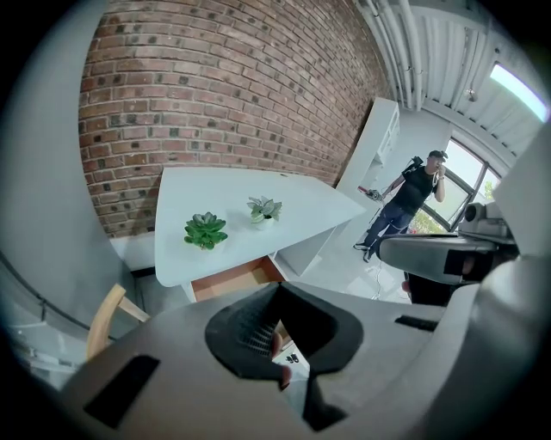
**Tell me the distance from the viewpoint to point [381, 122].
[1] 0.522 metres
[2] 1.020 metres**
2

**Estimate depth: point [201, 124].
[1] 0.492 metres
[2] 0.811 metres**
1

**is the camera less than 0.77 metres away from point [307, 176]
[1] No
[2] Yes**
1

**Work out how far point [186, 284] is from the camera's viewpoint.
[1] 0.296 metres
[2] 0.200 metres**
1

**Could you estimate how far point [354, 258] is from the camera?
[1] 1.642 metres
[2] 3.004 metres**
1

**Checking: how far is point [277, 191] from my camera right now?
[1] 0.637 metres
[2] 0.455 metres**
1

